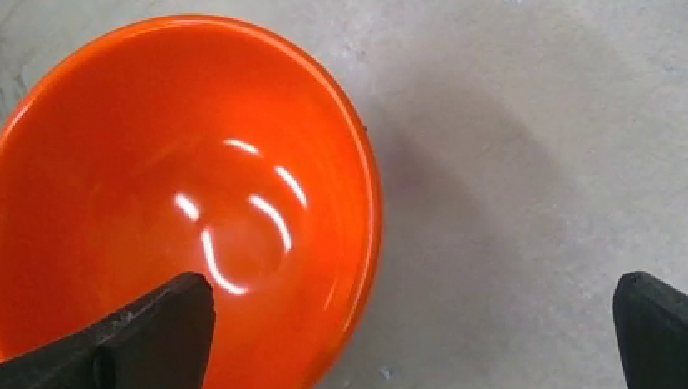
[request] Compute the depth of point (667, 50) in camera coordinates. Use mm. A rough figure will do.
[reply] 210 mm
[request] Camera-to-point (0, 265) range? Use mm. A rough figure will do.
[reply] 203 mm
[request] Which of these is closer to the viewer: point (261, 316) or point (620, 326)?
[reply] Point (620, 326)
